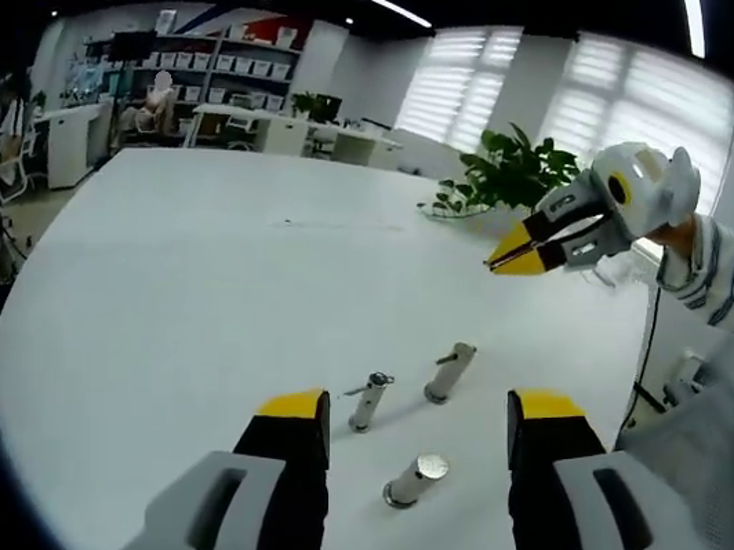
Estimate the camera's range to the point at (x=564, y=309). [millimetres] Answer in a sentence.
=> The distance between the lens and the point at (x=564, y=309) is 519 mm.
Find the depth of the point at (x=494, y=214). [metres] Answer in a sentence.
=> From the viewpoint of this photo, the point at (x=494, y=214) is 0.793 m away.
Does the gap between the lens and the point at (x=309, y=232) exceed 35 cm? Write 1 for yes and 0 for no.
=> 1
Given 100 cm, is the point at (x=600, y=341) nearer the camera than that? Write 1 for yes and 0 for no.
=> 1
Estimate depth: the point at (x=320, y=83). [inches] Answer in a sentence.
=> The camera is separated from the point at (x=320, y=83) by 164.4 in.
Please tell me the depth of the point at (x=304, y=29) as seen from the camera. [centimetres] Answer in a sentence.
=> The range from the camera to the point at (x=304, y=29) is 348.3 cm.
